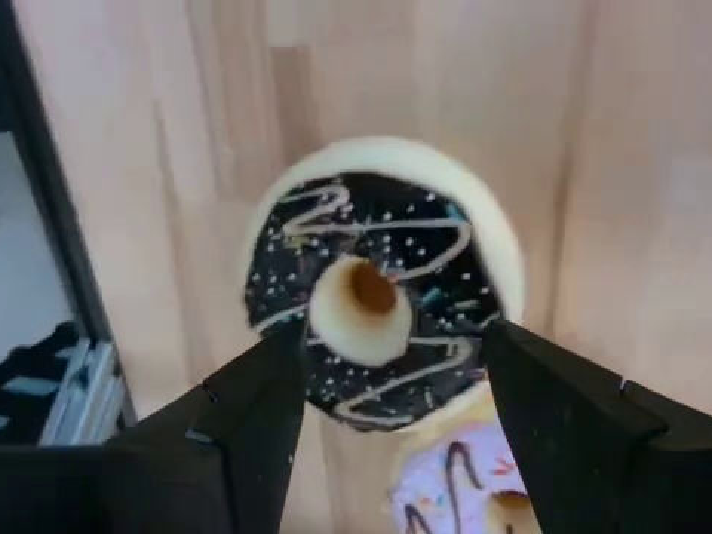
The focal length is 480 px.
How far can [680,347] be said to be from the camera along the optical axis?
139 mm

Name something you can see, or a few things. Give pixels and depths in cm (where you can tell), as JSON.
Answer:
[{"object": "chocolate-brown donut", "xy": [371, 297], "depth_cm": 12.0}, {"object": "lilac-white sprinkled donut", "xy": [460, 475]}]

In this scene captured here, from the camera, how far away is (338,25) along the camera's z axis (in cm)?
13.5

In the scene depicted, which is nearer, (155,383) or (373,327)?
(373,327)

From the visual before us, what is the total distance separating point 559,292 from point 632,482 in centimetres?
8.9

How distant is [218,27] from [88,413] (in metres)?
0.174

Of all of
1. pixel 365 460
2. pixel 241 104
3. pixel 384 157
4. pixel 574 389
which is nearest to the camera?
pixel 574 389

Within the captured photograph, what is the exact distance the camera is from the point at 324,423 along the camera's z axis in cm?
19.5

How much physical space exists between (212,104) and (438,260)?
96mm

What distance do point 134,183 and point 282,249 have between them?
0.304 ft

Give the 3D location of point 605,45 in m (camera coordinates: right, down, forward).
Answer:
(0.061, -0.054, 0.116)

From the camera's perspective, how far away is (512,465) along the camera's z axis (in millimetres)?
164

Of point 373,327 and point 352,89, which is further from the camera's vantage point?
point 352,89

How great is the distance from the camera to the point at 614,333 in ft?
0.471

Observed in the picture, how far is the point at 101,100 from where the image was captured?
17.0cm

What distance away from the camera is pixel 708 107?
0.376 feet

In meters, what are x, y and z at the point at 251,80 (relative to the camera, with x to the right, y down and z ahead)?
(-0.032, -0.058, 0.150)

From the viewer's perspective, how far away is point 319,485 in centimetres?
21.1
